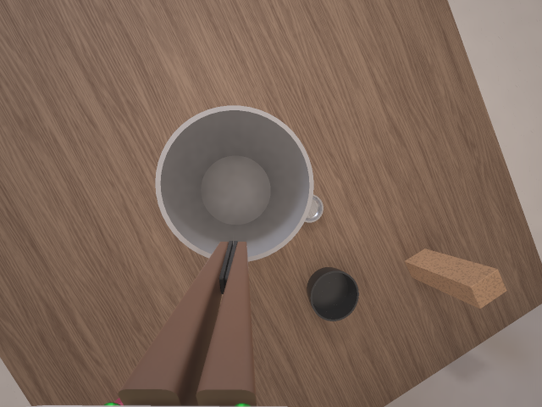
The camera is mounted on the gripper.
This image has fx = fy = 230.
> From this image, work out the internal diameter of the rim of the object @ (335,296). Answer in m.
~0.08 m.
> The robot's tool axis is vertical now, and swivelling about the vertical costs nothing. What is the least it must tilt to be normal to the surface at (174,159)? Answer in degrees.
~90 deg.
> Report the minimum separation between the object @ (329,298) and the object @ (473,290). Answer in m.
~0.12 m.
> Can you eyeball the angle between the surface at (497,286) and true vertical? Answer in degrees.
~90 deg.
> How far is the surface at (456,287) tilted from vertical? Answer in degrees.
~0 deg.
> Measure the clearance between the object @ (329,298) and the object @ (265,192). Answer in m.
~0.14 m.
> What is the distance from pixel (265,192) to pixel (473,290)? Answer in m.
~0.34 m.
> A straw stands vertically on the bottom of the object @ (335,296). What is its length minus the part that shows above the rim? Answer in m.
~0.03 m.
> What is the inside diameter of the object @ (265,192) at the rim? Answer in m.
~0.13 m.
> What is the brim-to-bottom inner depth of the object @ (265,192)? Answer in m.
~0.21 m.
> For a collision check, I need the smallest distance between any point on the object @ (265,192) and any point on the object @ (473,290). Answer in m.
~0.29 m.
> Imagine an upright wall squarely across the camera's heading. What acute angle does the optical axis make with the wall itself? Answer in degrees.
~9 deg.
